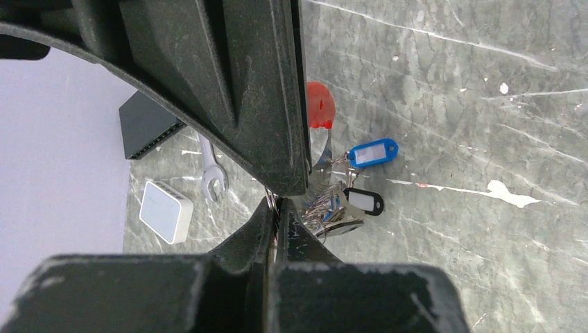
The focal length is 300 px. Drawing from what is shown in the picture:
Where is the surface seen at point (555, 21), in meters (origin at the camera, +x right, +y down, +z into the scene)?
(0.192, -0.107, 0.218)

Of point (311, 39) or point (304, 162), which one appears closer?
point (304, 162)

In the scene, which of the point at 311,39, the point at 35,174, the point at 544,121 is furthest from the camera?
the point at 35,174

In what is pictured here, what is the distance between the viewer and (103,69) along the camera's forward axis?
0.514 m

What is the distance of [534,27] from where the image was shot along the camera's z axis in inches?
8.84

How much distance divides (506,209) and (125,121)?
1.840 ft

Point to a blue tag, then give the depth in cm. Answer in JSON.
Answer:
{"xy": [372, 153], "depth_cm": 28.5}

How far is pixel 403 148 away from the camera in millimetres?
277

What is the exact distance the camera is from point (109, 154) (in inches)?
21.11

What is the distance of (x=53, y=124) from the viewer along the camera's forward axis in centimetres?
46.5

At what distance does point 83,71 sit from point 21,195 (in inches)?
8.42

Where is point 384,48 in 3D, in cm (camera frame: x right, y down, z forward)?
(8.9, -11.6, 29.0)

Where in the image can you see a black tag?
(364, 201)

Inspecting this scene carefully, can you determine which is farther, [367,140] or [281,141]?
[367,140]

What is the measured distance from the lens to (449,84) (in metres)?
0.256

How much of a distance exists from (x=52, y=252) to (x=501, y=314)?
61.0 cm

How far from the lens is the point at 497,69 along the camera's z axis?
0.237 meters

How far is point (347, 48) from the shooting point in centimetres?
31.4

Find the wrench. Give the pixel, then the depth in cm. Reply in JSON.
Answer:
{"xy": [211, 174], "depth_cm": 41.9}

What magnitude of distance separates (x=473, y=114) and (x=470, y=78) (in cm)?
3.1
